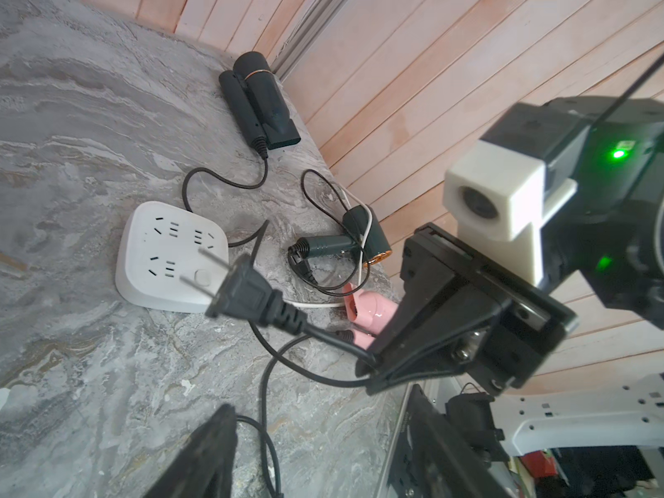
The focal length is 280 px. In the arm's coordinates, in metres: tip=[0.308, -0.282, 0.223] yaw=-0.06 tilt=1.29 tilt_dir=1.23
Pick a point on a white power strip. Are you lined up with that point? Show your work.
White power strip: pixel (166, 234)
Where the gripper would land, going straight down: (132, 465)
Gap right in the picture ≈ -0.049 m (measured parallel to the ground, though from here the point appears right of the landing spot)
Gap up in the picture ≈ 0.166 m
Picture right, in the arm's axes = (cos(yaw), sin(yaw)) = (cos(-0.06), sin(-0.06)) = (0.998, -0.060)
Picture up, in the arm's axes = (-sin(yaw), cos(yaw)) = (0.060, 0.998)
Move = gap right * picture right + gap up * picture up = -0.049 * (0.998, -0.060) + 0.166 * (0.060, 0.998) = (-0.039, 0.169) m
New position = tip + move = (0.308, -0.282) + (-0.039, 0.169) = (0.269, -0.113) m
Distance to move = sqrt((-0.039)^2 + 0.169^2) = 0.173 m
Lined up (within 0.02 m)? 0.173 >= 0.02, so no
